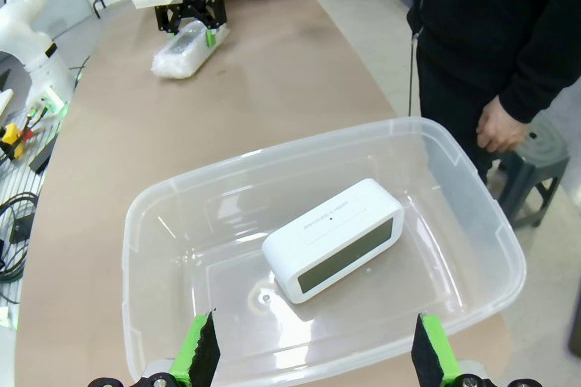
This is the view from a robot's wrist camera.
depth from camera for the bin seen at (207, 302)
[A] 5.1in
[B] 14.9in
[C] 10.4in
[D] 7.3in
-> [B] 14.9in
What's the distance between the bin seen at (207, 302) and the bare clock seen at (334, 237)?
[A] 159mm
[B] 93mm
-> [A] 159mm
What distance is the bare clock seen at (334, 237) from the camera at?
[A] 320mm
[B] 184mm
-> [A] 320mm
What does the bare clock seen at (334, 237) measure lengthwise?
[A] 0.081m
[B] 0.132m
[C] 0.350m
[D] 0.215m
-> [B] 0.132m
